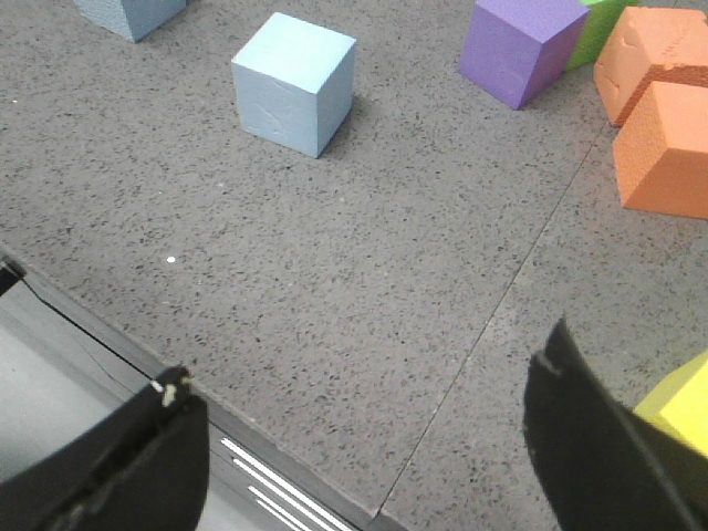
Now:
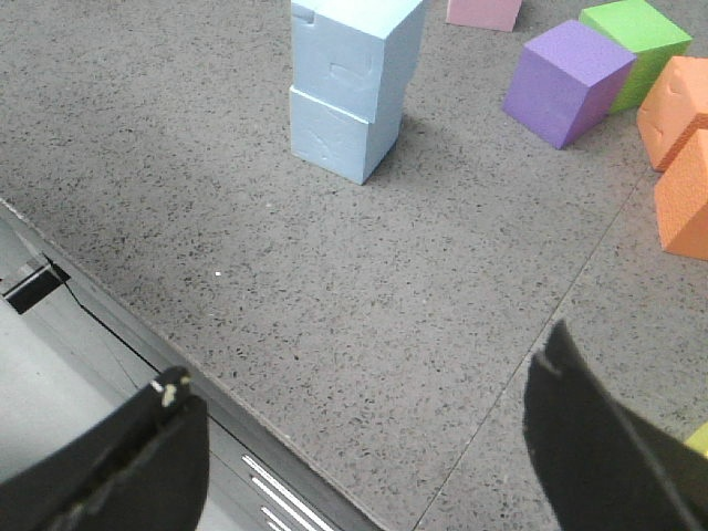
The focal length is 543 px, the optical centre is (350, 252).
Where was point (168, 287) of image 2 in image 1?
[119, 276]
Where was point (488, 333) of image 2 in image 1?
[451, 301]
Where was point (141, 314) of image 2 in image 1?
[92, 307]
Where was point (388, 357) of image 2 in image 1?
[352, 333]
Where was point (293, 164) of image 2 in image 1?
[244, 140]
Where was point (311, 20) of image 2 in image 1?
out of view
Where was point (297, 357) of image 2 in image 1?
[258, 340]
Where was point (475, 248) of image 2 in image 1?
[435, 216]
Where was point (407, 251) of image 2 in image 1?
[366, 224]
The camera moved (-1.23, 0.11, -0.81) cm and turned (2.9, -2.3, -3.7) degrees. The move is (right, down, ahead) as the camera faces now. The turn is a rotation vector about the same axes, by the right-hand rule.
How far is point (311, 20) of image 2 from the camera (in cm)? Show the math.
Match in image 1: out of view, so can't triangulate
Estimated depth ≈ 31.2 cm
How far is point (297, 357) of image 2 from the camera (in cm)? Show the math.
Match in image 1: (258, 340)
Lens distortion: small
With the camera's turn undone = (258, 340) rotated by (-2.9, 2.3, 3.7) degrees = (273, 362)
Disparity in x = 273 - 297 = -24 px
Pixels from centre = 273 - 350 = -77 px
Depth = (focal length * move right - pixels from centre * move ahead) / disparity = (543 * (-1.23) - (-77) * (-0.81)) / (-24) = (-667.89 - 62.37) / (-24) = -730.26 / (-24) = 30.4 cm
